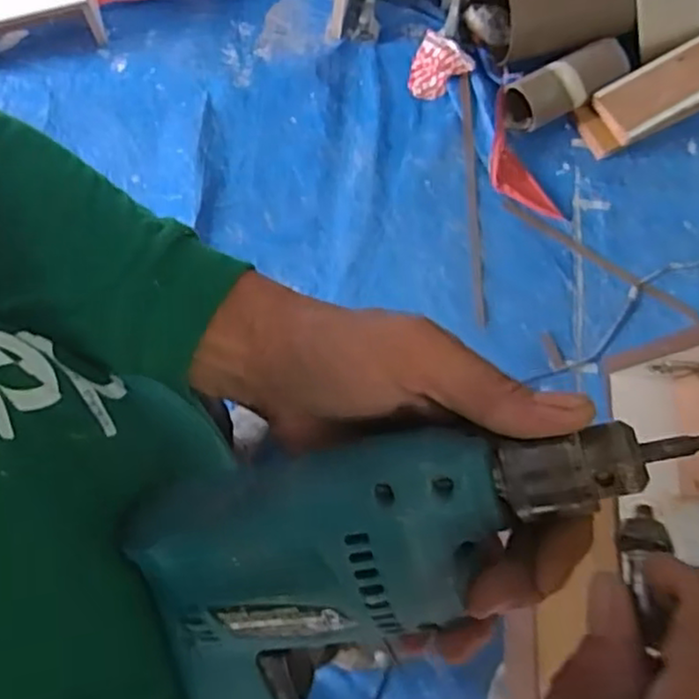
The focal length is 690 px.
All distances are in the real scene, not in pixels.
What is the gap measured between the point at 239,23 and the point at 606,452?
65.01 inches

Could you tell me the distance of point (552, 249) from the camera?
155.3 centimetres

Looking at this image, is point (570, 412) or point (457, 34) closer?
point (570, 412)

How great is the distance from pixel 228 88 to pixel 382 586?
154.1 centimetres

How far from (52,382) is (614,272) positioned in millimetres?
1444

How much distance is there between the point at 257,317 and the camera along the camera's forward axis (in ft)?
1.028

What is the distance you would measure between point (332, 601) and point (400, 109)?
1489 millimetres

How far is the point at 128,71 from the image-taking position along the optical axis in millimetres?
1590

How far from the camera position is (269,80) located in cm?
160.7

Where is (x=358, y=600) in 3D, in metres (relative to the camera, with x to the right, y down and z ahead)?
(0.002, 0.090, 0.271)

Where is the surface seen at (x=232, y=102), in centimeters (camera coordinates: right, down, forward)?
(-28.9, -60.8, 161.2)

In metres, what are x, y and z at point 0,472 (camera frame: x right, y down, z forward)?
(-0.123, 0.042, 0.246)

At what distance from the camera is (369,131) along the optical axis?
159.1 centimetres

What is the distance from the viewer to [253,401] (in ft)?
1.090

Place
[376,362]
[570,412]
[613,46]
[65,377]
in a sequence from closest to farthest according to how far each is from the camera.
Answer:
[570,412], [376,362], [65,377], [613,46]

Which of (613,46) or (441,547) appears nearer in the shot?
(441,547)

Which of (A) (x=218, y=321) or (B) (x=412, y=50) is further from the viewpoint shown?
(B) (x=412, y=50)

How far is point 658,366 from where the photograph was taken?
0.754 meters

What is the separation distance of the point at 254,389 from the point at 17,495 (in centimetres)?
10.9

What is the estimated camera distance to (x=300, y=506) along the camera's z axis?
273 millimetres

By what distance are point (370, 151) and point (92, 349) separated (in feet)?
4.421

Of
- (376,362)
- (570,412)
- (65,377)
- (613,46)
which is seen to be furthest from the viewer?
(613,46)

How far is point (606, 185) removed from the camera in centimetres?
154.7
